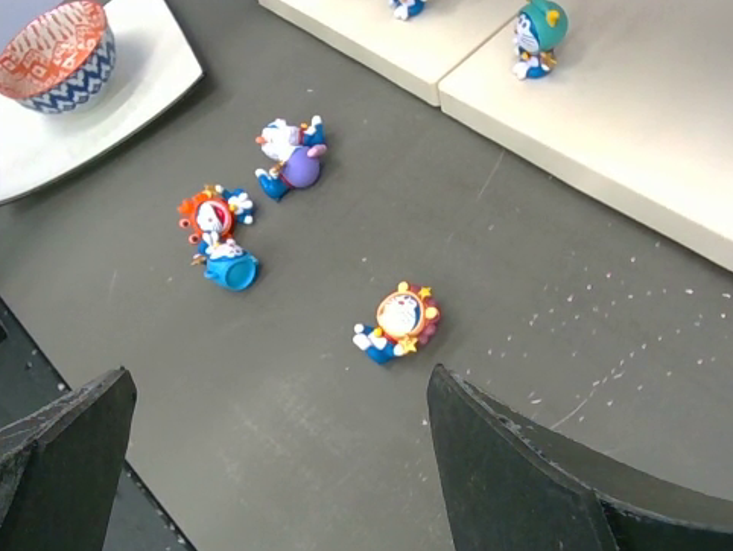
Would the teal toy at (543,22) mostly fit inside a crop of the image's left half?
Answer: no
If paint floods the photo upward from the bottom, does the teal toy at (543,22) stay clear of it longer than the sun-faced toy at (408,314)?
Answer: yes
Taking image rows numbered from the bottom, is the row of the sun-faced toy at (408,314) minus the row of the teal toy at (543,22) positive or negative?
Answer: negative
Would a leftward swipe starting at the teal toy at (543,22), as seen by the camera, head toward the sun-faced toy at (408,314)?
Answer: yes
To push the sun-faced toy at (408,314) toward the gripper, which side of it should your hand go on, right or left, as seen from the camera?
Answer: right
